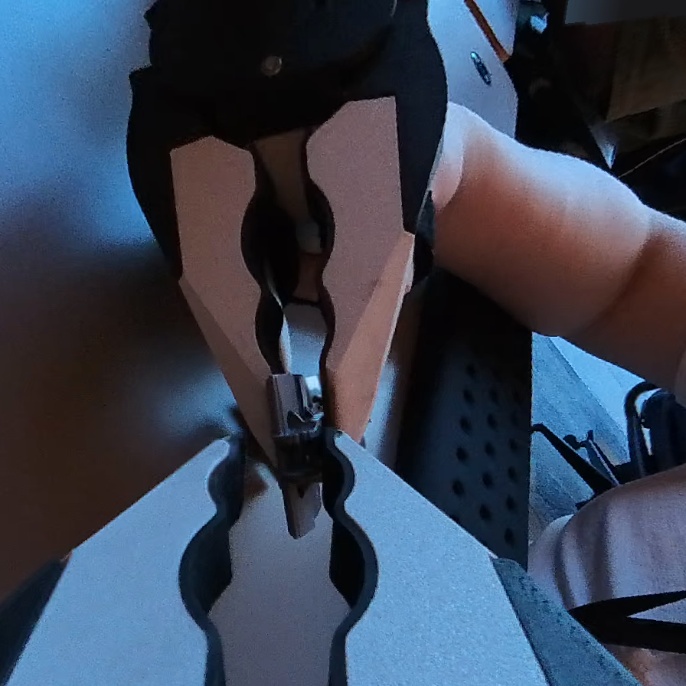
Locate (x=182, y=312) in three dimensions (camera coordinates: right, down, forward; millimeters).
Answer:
(-63, -9, 244)

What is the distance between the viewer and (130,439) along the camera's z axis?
19.9 cm

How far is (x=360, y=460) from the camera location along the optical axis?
0.12m

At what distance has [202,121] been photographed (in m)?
0.20

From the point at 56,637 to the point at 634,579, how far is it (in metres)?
0.37

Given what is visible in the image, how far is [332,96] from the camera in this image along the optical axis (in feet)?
0.65

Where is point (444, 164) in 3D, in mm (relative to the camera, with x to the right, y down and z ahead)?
(47, -79, 333)

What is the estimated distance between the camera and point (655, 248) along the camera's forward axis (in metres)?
0.43

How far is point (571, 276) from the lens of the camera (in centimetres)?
41.2

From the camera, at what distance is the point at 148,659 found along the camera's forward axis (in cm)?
6.9

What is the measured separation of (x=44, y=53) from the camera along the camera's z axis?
251 millimetres

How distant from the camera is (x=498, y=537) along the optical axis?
31.0 centimetres

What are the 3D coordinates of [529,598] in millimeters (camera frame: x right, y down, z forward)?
(27, 37, 84)
